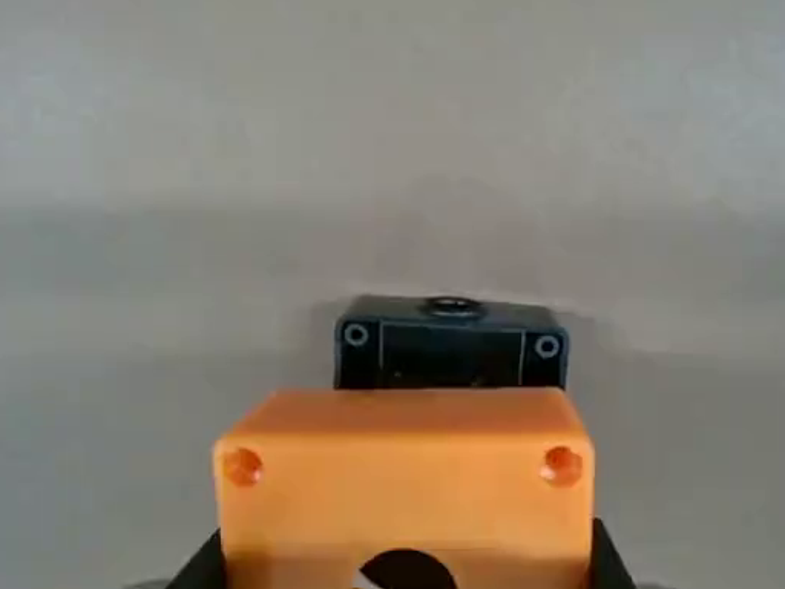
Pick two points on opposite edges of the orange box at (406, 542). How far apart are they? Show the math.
True size ≈ 7.5 cm
Edges: (223, 542), (589, 542)
Size in the image = 589 - 223 = 366 px
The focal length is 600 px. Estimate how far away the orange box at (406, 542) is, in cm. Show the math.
Depth = focal length * true size / size in the image = 600 * 7.5 / 366 = 12.3 cm
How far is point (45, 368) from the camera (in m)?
0.213
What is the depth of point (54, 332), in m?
0.209
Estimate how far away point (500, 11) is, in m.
0.182
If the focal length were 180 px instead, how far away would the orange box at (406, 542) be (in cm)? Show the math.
Depth = focal length * true size / size in the image = 180 * 7.5 / 366 = 3.7 cm
